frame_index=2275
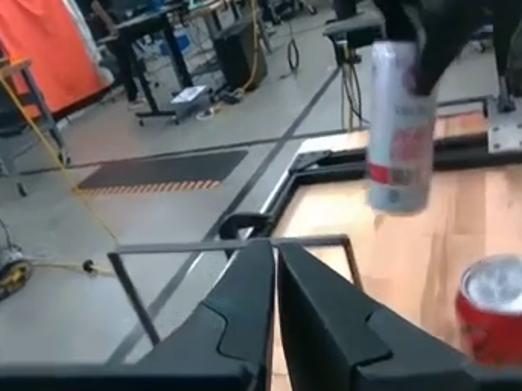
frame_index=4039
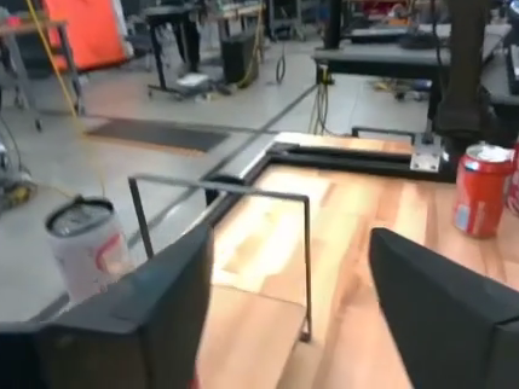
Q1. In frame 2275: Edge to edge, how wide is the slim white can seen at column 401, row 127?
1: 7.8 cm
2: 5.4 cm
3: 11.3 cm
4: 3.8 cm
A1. 2

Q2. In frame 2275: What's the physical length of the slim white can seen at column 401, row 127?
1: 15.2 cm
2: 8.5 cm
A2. 1

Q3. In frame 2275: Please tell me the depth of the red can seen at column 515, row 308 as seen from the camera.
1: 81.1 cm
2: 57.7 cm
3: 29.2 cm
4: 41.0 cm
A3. 3

